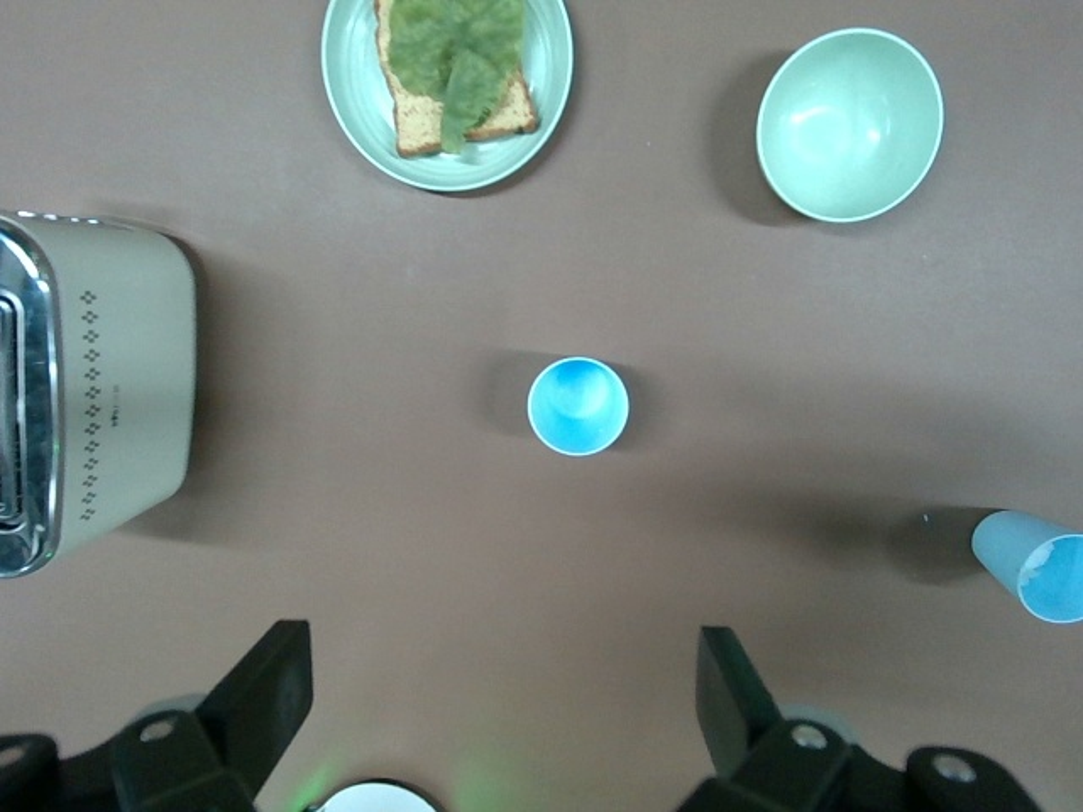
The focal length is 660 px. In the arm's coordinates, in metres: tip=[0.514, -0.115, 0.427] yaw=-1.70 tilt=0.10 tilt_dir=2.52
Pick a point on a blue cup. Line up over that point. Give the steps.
Blue cup: pixel (577, 401)
Going straight down, the gripper lands at: (557, 401)
Error right in the image ≈ 0.018 m
Error up in the image ≈ -0.002 m
Image right, in the arm's axes = (cos(yaw), sin(yaw)) = (cos(-1.70), sin(-1.70)) = (-0.129, -0.992)
Image up, in the arm's axes = (-sin(yaw), cos(yaw)) = (0.992, -0.129)
Move = error right · image right + error up · image up = 0.018 · (-0.129, -0.992) + (-0.002) · (0.992, -0.129) = (-0.004, -0.018) m
Goal = tip + move = (0.514, -0.115) + (-0.004, -0.018) = (0.510, -0.133) m
Distance to move = √((-0.004)² + (-0.018)²) = 0.018 m
Lined up before moving (within 0.02 m)? 0.018 < 0.02, so yes
